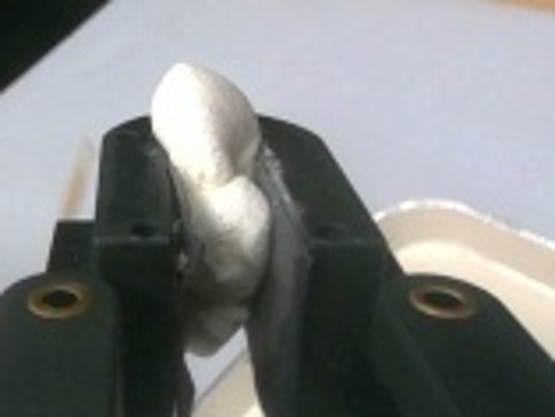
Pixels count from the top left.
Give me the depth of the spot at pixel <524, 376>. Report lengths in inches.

2.6 in.

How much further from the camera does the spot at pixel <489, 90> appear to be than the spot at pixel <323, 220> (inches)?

11.9 in.

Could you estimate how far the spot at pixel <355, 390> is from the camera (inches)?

3.3 in.

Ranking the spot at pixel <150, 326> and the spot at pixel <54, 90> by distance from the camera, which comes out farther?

The spot at pixel <54, 90>.

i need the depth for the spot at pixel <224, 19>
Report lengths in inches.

19.6 in.

